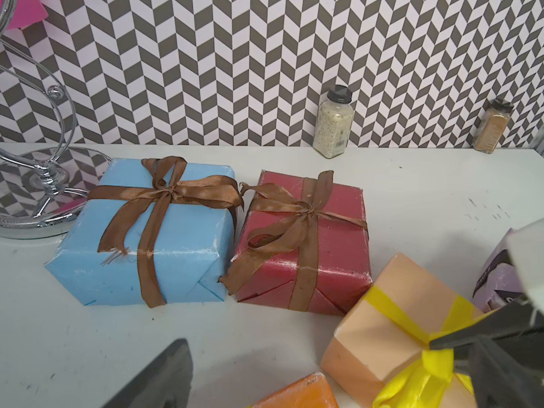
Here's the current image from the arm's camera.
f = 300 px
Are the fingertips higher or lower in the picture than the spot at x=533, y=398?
Higher.
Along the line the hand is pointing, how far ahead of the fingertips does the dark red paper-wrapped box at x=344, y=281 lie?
Approx. 15.5 centimetres.
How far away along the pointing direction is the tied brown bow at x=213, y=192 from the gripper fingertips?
Approx. 21.8 centimetres.
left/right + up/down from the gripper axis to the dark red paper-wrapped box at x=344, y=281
3.4 centimetres to the right, 13.5 centimetres down.
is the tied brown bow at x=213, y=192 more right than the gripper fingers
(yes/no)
No.
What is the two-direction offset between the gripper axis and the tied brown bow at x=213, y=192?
10.4 centimetres to the left, 7.8 centimetres down.
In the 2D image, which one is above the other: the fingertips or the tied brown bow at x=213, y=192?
The tied brown bow at x=213, y=192.
